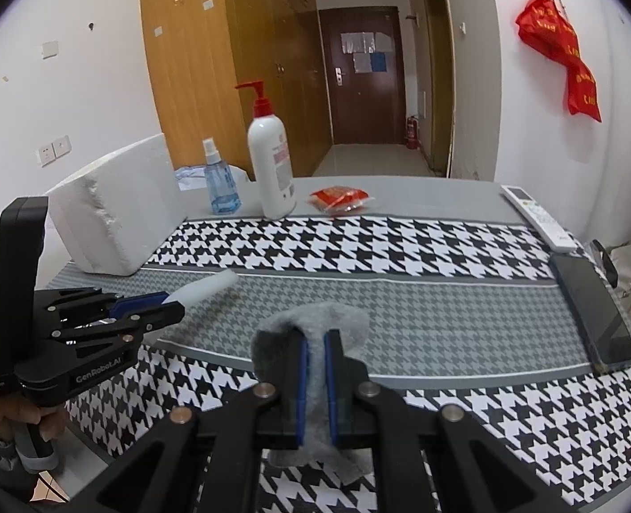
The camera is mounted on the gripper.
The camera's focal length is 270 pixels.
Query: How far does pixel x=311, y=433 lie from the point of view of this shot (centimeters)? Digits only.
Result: 10.1
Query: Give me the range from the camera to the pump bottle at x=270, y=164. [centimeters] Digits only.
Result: 34.1
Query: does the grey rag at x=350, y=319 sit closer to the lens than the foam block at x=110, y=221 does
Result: Yes.
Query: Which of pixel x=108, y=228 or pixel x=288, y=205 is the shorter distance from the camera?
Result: pixel x=108, y=228
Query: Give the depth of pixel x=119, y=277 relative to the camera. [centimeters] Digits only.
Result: 32.7
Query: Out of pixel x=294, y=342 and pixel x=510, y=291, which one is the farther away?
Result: pixel x=510, y=291
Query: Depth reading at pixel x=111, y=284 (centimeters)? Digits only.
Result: 31.5
